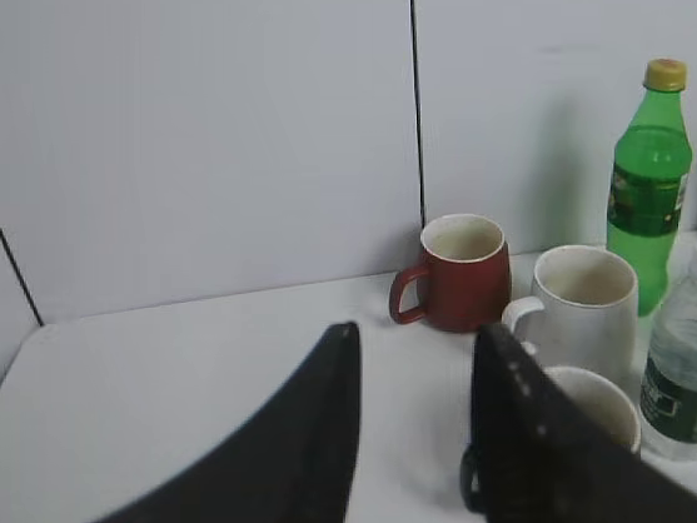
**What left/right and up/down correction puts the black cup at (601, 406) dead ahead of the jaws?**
The sideways and vertical offset from the gripper's axis to the black cup at (601, 406) is 131 mm to the right and 202 mm down.

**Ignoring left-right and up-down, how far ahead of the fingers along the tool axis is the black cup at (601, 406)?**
Measured along the approach axis, the fingertips are short of the black cup at (601, 406) by 242 mm.

